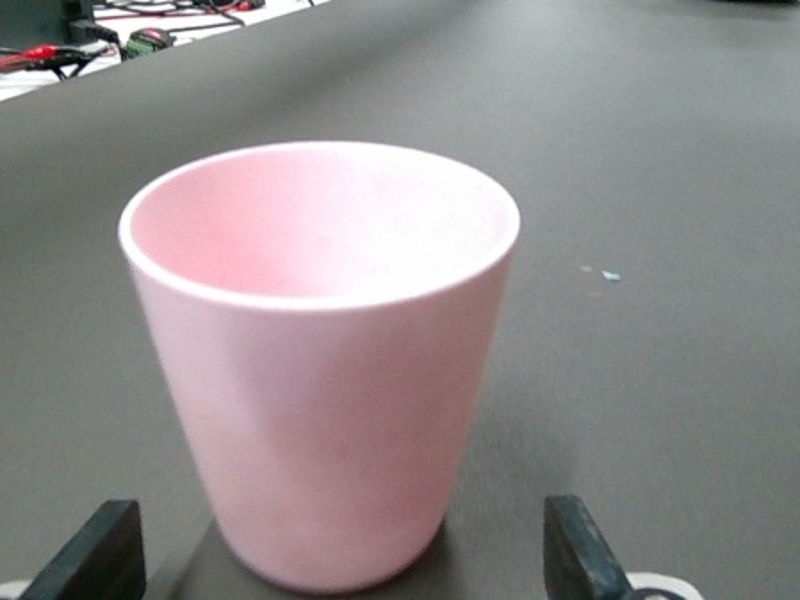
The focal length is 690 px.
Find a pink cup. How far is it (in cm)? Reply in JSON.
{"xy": [319, 280], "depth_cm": 17.1}
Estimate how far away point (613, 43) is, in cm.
73.6
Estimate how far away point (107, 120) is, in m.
0.46
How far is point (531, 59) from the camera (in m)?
0.65
